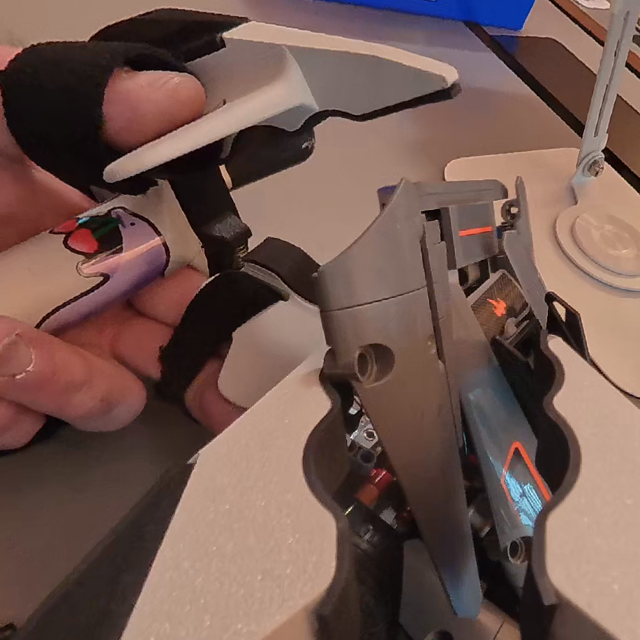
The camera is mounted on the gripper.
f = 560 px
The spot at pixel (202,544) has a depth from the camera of 7.9 centimetres.
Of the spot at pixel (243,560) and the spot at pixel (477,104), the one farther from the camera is the spot at pixel (477,104).
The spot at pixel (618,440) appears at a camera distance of 8.6 centimetres.
